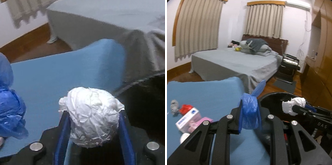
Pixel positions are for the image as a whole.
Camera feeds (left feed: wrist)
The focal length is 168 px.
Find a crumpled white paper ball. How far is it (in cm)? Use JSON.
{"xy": [93, 118], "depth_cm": 10.8}
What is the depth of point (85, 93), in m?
0.117
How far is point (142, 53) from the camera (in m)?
0.751
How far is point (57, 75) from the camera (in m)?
0.465
